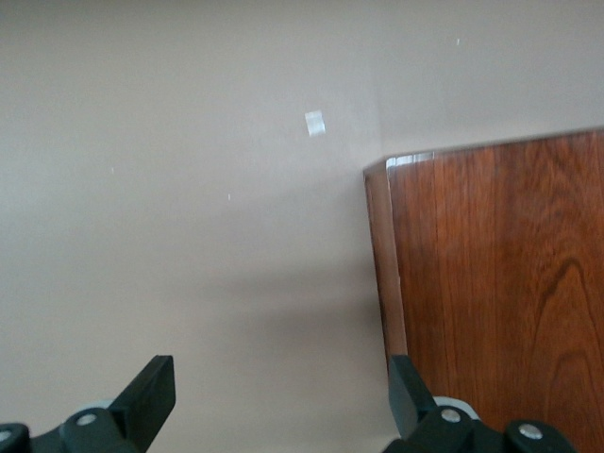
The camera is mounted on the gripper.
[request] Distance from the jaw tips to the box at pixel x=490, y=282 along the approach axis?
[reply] ~6.7 inches
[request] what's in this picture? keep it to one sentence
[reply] a brown wood-grain piece, maybe furniture, against a plain pale wall, with two black gripper fingers at the bottom edge.
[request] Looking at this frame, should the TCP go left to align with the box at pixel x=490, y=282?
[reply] no
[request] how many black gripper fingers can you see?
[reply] two of them
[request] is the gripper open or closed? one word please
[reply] open
